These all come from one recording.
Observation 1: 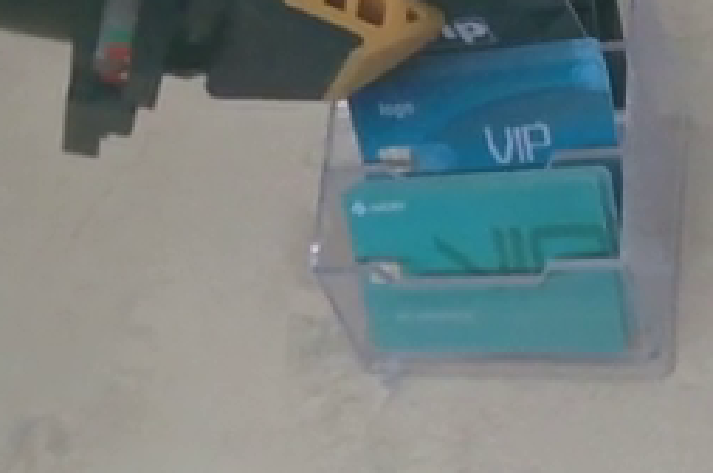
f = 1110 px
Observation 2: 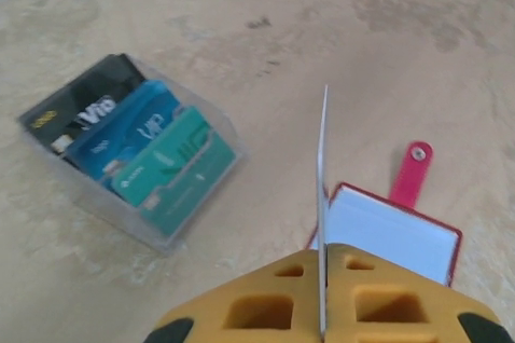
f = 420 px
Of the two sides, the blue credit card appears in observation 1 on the right.
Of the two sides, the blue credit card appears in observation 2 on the left.
